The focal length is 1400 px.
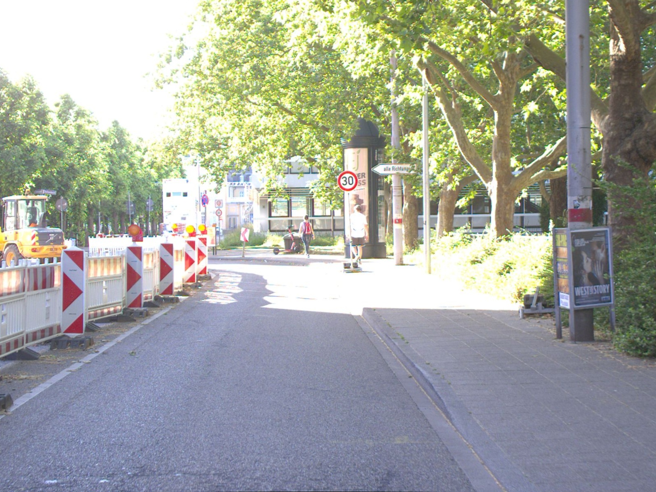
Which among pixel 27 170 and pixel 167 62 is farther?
pixel 27 170

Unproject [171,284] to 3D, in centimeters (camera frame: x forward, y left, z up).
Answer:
(2745, 306, -75)

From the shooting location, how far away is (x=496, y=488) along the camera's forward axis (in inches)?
328

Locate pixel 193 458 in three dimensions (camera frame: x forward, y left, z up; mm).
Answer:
(9295, 892, -1399)

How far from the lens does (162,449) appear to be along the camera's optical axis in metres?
9.72

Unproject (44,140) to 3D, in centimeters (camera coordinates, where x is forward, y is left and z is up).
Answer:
(6988, 1412, 526)

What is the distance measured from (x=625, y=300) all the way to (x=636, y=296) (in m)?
0.28

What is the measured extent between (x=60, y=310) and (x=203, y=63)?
36694 millimetres

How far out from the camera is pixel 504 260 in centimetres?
2654

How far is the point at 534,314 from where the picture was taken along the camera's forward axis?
19422 mm

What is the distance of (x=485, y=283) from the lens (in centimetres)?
2878

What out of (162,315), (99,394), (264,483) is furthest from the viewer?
(162,315)

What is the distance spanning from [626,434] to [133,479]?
138 inches

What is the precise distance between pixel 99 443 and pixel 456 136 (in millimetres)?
30443

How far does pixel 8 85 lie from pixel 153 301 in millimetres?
48242

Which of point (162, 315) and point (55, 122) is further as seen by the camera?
point (55, 122)

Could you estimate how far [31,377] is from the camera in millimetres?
14056

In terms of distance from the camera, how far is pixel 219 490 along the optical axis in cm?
829

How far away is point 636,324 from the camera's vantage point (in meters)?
16.1

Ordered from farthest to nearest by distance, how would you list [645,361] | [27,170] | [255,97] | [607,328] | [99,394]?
[27,170] → [255,97] → [607,328] → [645,361] → [99,394]

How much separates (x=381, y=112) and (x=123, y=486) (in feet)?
148

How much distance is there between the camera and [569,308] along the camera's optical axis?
16.0 m

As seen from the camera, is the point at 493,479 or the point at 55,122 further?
the point at 55,122
